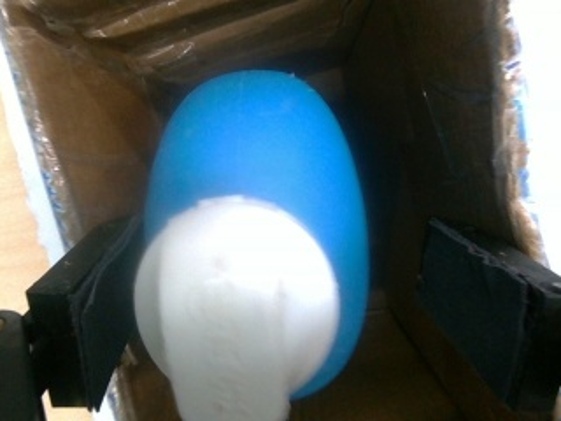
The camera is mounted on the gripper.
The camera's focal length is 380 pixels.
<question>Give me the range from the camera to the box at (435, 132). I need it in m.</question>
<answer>approx. 0.113 m</answer>
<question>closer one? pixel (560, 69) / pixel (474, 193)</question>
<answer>pixel (474, 193)</answer>
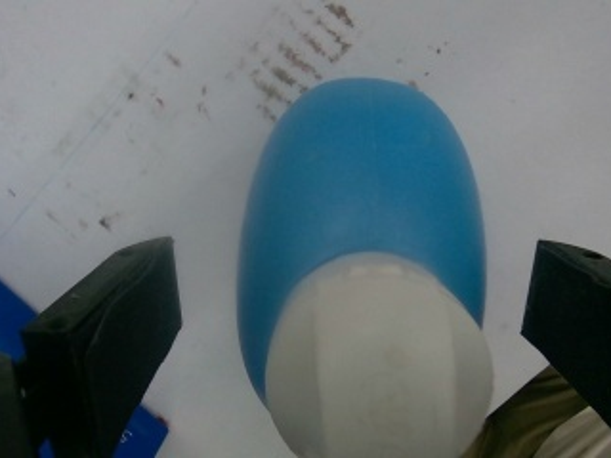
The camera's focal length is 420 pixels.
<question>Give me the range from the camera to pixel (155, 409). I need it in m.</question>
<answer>approx. 0.269 m</answer>
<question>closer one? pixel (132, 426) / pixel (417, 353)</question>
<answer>pixel (417, 353)</answer>
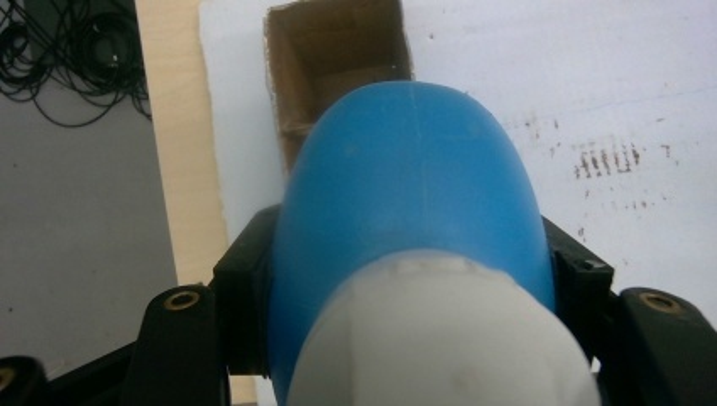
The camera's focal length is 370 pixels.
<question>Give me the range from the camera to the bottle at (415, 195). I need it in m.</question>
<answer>approx. 0.075 m</answer>
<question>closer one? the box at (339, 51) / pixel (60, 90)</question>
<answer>the box at (339, 51)</answer>
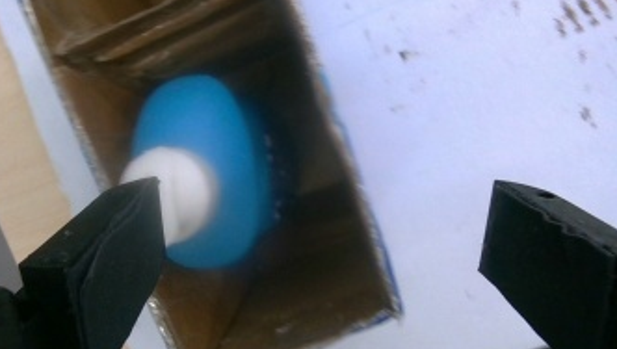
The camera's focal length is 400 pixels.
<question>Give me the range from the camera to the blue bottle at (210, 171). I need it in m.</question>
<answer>approx. 0.147 m</answer>
